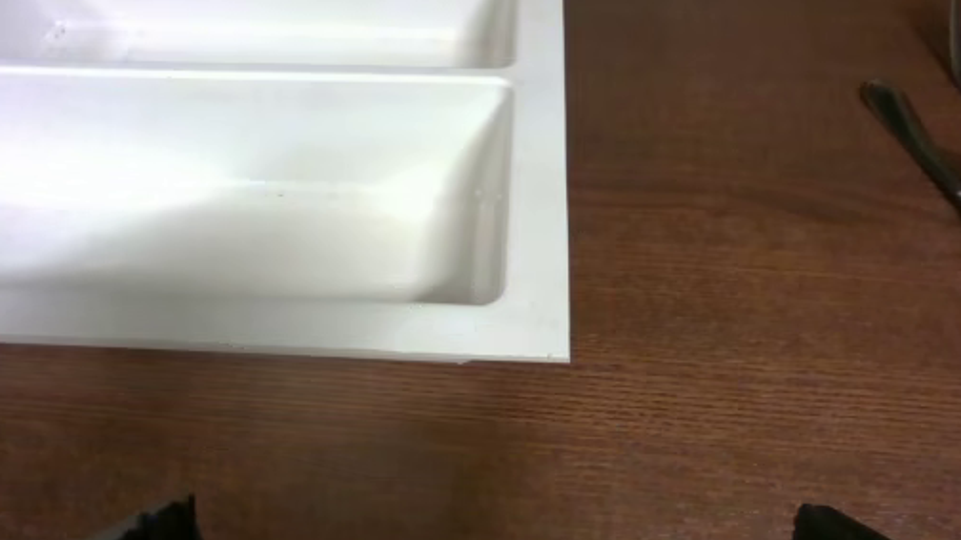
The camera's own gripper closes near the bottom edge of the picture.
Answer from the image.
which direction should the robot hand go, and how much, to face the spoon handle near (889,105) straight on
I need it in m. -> 0.182 meters to the right / 0.038 meters up
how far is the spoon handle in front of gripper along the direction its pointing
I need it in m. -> around 0.223 meters
